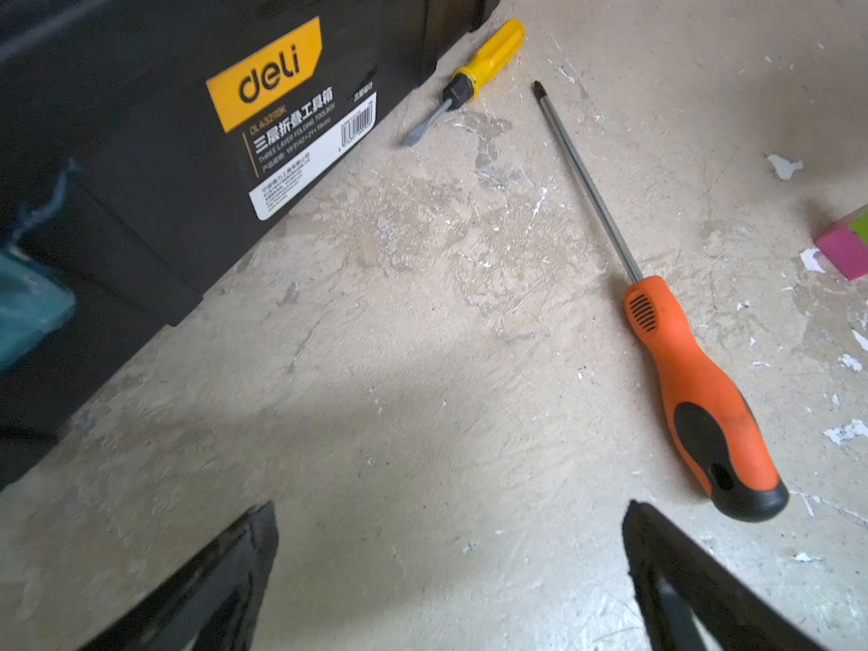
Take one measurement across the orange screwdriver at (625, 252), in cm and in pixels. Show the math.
Real size ~ 25.5 cm
Edges: (540, 82), (759, 521)
Size in pixels = sqrt((759 - 540)**2 + (521 - 82)**2) = 491 px
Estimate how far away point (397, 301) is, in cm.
18.4
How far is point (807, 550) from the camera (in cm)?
17.5
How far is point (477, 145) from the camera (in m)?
0.23
